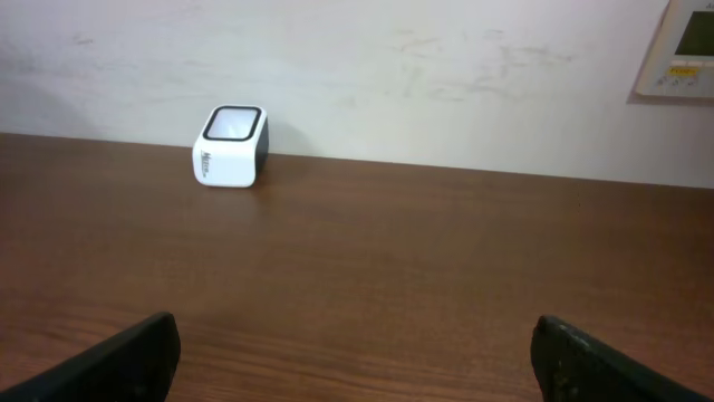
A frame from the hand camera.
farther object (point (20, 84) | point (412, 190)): point (20, 84)
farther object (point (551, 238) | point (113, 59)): point (113, 59)
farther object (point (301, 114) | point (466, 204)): point (301, 114)
